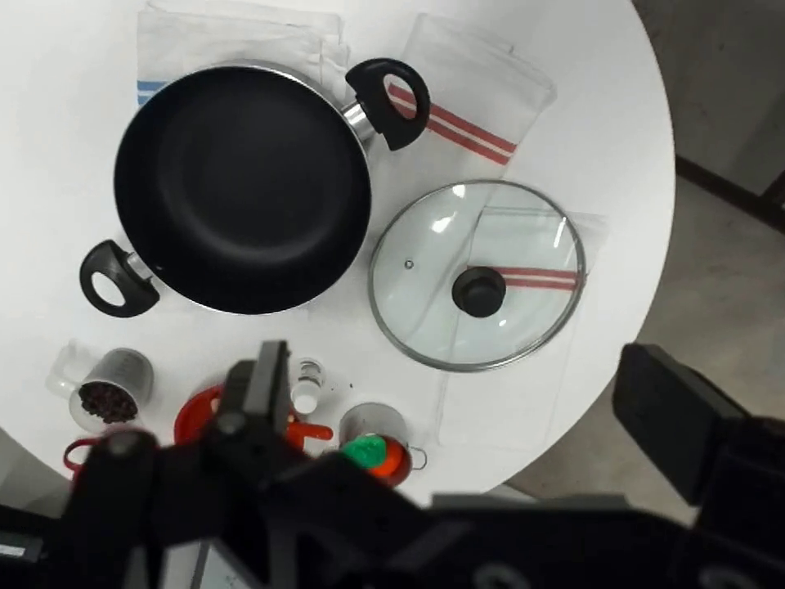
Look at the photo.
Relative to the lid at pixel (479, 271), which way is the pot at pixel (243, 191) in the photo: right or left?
left

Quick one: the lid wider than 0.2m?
yes

